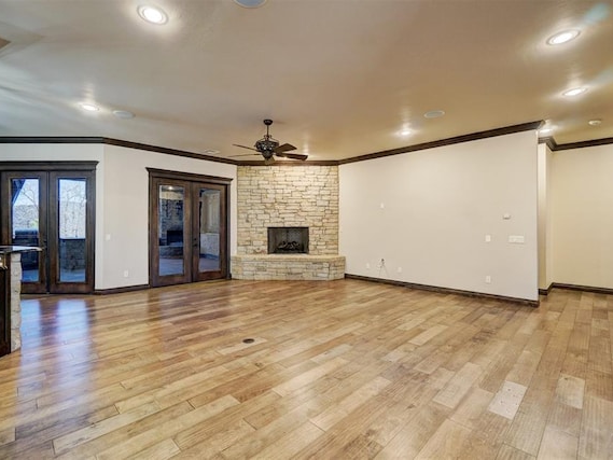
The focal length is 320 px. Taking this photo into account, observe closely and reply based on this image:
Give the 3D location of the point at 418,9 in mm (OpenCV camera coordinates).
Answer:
(840, -1660, 2406)

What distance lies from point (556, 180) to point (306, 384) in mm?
6905

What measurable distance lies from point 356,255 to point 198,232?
12.4ft

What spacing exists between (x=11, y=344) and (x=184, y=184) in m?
4.46

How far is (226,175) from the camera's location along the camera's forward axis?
7.80 meters

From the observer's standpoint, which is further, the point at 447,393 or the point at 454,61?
the point at 454,61

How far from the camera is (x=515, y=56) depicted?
3119 mm

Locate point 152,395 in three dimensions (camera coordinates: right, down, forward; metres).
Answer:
(-1.21, 1.30, 2.47)

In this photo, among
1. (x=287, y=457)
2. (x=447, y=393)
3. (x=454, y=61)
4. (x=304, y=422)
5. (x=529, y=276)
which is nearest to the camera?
(x=287, y=457)

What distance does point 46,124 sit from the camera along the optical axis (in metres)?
5.15

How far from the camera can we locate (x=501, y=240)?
5.55 metres

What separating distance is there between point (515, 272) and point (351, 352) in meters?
3.75

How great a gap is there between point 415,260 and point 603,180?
374cm

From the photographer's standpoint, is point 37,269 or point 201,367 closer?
point 201,367

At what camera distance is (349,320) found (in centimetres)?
445

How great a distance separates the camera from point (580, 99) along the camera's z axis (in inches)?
168

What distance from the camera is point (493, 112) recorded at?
468 cm

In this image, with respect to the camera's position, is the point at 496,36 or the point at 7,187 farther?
the point at 7,187

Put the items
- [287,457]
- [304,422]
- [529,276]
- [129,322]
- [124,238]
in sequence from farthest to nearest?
1. [124,238]
2. [529,276]
3. [129,322]
4. [304,422]
5. [287,457]

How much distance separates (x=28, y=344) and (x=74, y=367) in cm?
111

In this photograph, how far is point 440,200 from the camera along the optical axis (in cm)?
631

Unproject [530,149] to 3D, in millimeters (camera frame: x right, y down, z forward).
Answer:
(3605, -1302, 5201)

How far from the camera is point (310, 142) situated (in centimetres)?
628
